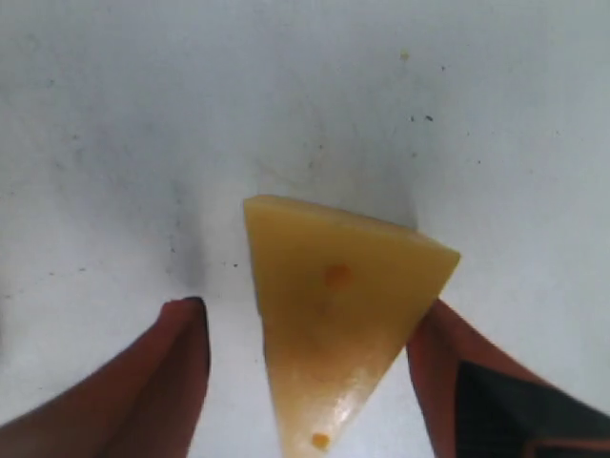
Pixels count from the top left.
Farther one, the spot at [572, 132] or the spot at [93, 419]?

The spot at [572, 132].

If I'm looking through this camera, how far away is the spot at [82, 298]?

137mm.

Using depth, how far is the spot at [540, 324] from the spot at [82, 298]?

135mm.

